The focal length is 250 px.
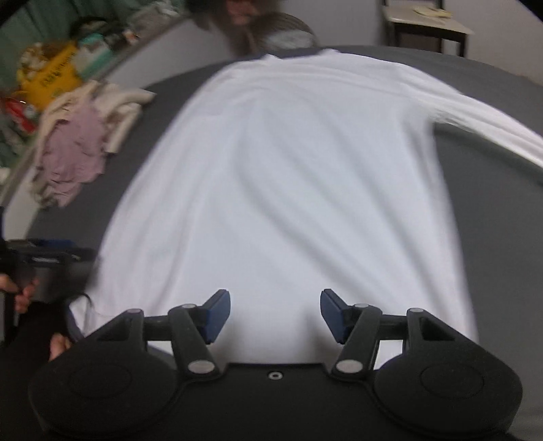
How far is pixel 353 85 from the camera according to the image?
11.19 inches

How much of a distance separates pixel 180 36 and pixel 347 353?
57.54 inches

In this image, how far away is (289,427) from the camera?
0.128ft

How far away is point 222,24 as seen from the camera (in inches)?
45.44

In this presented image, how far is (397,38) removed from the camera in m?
1.043

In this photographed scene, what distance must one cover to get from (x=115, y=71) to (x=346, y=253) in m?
1.035

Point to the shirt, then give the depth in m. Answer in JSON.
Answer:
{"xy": [287, 169], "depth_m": 0.242}

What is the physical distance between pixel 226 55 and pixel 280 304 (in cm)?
172.8

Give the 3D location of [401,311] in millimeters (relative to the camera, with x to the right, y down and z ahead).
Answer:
(88, 52, 153)

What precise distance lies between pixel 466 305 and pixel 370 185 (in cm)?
12.8

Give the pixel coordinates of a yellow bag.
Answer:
(51, 81)

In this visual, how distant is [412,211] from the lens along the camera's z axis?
0.183m

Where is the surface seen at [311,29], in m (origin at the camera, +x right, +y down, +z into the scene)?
(0.235, -1.298, 1.189)

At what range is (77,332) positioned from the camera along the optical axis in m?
0.219

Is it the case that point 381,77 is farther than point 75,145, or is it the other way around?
point 75,145

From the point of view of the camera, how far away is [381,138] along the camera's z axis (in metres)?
0.227

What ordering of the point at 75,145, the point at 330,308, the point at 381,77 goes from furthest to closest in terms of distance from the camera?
the point at 75,145, the point at 381,77, the point at 330,308

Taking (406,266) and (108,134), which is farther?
(108,134)

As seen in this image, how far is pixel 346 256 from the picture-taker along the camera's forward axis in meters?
0.185
